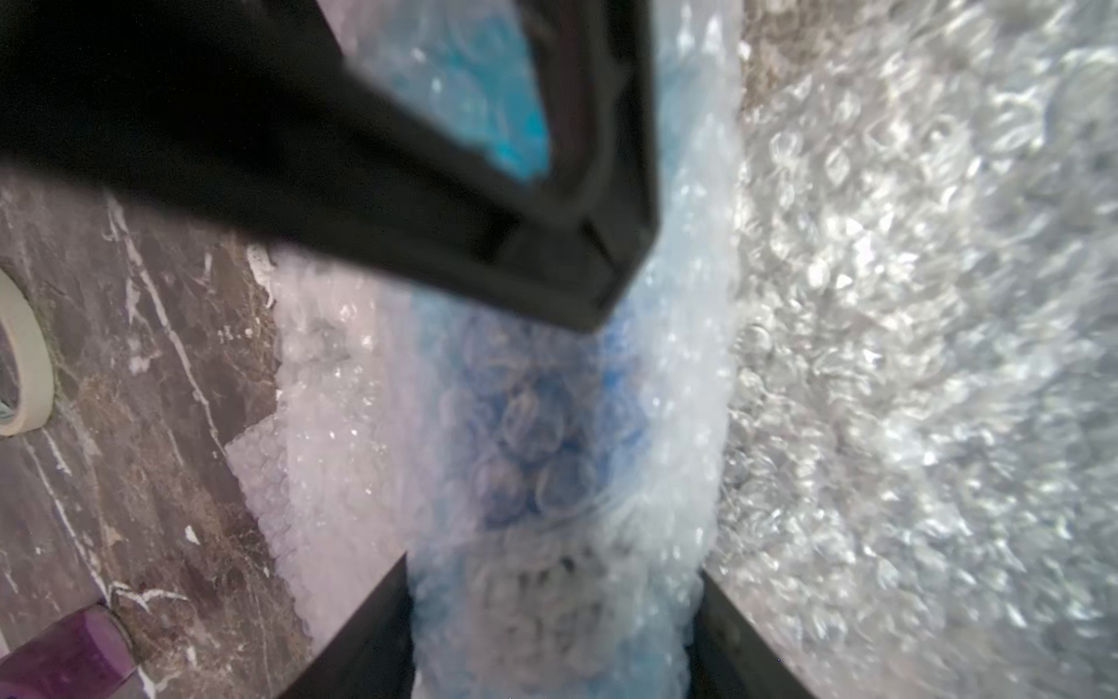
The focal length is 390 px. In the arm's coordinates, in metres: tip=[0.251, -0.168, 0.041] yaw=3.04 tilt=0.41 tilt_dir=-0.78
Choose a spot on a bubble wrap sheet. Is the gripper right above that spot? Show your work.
Bubble wrap sheet: at (917, 554)
Spot straight below the gripper: (578, 495)
Gap right in the picture: about 0.087 m
Gap up in the picture: about 0.002 m
Picture right, in the arm's axes = (cos(yaw), sin(yaw)) = (cos(3.04), sin(3.04)) = (-0.995, 0.101)
Picture up, in the arm's axes = (-sin(yaw), cos(yaw)) = (-0.101, -0.995)
Move = gap right * picture right + gap up * picture up = 0.087 * (-0.995, 0.101) + 0.002 * (-0.101, -0.995) = (-0.087, 0.007) m
Goal = tip + move = (0.251, -0.168) + (-0.087, 0.007) = (0.164, -0.161) m
Distance to move = sqrt((-0.087)^2 + 0.007^2) = 0.087 m
Lined up (within 0.02 m)? 0.087 >= 0.02, so no
